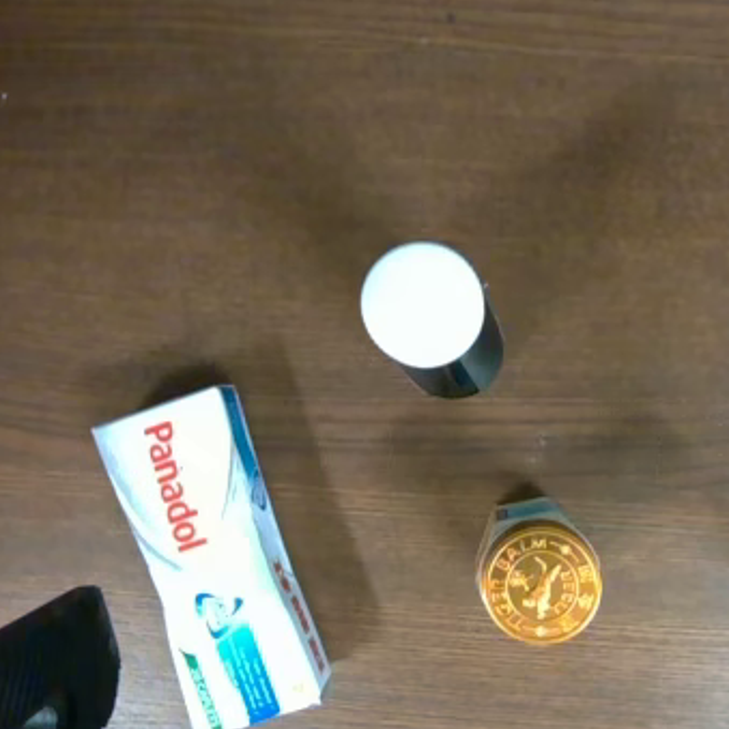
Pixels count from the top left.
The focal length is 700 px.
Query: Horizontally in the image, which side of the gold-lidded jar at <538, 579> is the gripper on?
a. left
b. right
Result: a
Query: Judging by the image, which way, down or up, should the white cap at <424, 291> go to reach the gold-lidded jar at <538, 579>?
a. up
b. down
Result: b
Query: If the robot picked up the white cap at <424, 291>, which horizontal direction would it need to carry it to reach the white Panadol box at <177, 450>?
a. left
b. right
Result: a
